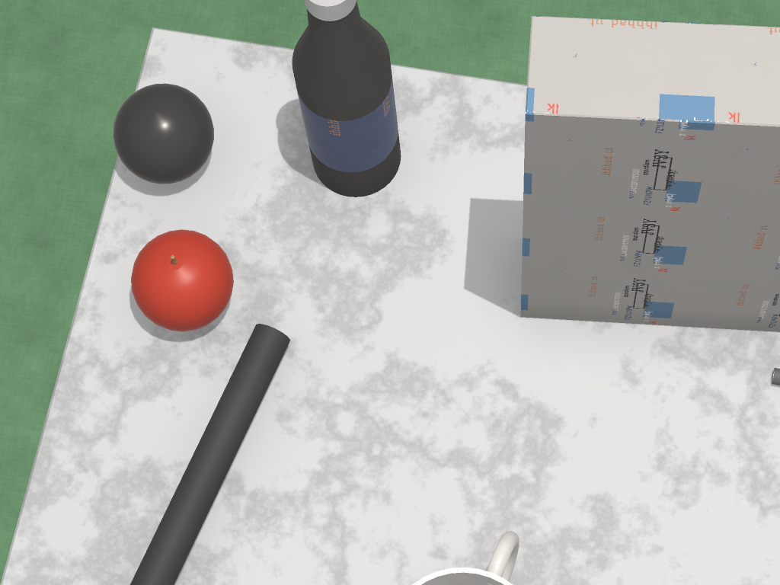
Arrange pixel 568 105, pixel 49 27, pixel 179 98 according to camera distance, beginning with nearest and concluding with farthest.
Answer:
pixel 568 105 < pixel 179 98 < pixel 49 27

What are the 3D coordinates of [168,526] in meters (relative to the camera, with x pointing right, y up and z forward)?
(-0.137, -0.145, 1.218)

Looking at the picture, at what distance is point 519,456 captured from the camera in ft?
4.094

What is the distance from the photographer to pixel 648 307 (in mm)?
1246

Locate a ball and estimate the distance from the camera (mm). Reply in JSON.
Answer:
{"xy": [163, 133], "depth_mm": 1274}

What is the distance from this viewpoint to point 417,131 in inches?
52.54

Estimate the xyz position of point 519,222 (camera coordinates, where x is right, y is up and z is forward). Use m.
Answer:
(0.086, 0.046, 1.306)

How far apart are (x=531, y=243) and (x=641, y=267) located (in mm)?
73

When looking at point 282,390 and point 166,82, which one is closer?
point 282,390

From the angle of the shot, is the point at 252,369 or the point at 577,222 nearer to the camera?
the point at 577,222

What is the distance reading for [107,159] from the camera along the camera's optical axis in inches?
88.74

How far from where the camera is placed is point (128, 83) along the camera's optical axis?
2288 millimetres

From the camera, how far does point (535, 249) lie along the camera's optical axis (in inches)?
46.13

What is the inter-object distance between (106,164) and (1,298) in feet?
0.640

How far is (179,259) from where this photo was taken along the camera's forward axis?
124.4 cm

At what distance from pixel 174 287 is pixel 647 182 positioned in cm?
32.9

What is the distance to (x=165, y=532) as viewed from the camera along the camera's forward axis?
121.7 cm

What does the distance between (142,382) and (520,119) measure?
310 mm
